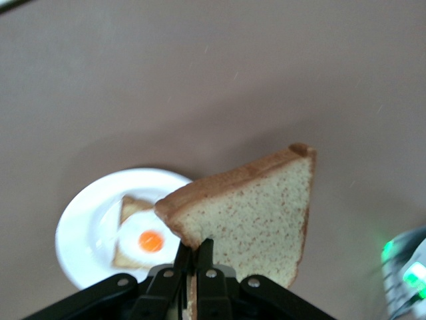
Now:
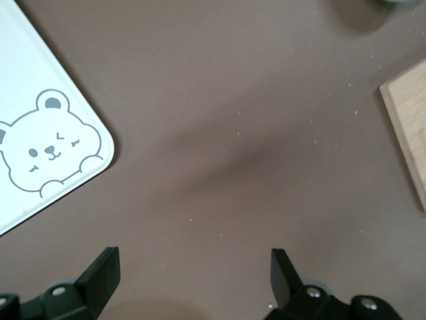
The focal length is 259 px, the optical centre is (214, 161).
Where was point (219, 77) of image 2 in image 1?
out of view
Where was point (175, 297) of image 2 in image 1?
[177, 137]
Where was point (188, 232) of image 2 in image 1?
[201, 63]
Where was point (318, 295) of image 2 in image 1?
on the gripper
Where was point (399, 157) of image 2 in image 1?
out of view
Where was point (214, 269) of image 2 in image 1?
[222, 113]
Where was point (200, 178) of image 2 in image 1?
[223, 0]
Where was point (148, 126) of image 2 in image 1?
out of view
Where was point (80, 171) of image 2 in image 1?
out of view
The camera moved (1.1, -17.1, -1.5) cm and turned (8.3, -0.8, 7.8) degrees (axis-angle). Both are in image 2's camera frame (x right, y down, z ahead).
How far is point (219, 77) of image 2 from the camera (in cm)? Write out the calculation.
Match in image 1: out of view, so can't triangulate
Estimated depth ~ 33.1 cm
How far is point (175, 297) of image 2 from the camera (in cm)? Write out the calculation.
Match in image 1: (177, 137)
Lens distortion: small
Corrected for the turn = (177, 137) rotated by (-8.3, 0.8, -7.8) degrees = (180, 179)
Parallax in y = 179 - 297 = -118 px
Pixels from centre = 179 - 161 = 18 px
Depth = (focal length * move down - pixels from centre * move ahead) / parallax = (259 * (-17.1) - 18 * (-1.5)) / (-118) = (-4428.9 - (-27)) / (-118) = -4401.9 / (-118) = 37.3 cm
